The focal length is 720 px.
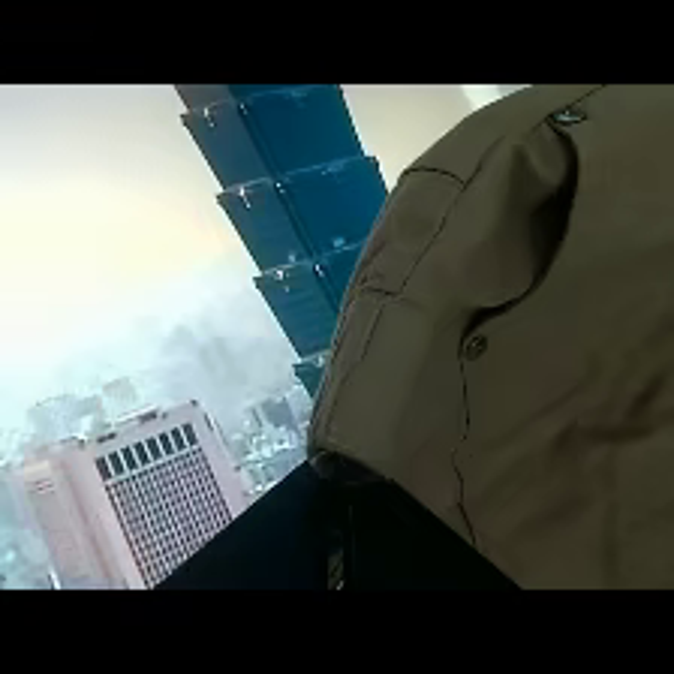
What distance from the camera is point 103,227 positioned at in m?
0.302

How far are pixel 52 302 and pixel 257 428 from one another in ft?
0.313

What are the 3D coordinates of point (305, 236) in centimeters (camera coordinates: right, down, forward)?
(-0.4, -5.1, 32.5)

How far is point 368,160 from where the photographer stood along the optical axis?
350mm

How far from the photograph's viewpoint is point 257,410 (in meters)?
0.293

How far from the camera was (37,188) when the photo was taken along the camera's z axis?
29.9cm

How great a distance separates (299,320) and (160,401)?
68mm

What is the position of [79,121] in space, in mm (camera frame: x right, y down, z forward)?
(-102, -99, 313)

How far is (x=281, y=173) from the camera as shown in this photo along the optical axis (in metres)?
0.332

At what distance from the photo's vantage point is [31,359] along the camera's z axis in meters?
0.277

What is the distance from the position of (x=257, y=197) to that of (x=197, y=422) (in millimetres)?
107

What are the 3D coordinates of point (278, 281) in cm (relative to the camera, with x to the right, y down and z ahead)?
(-1.5, -2.9, 31.4)

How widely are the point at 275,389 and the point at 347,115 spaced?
14.7cm

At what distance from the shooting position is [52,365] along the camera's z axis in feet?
0.913

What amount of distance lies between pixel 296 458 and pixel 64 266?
12.2 centimetres

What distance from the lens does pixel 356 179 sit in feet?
1.128

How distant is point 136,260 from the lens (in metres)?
0.301
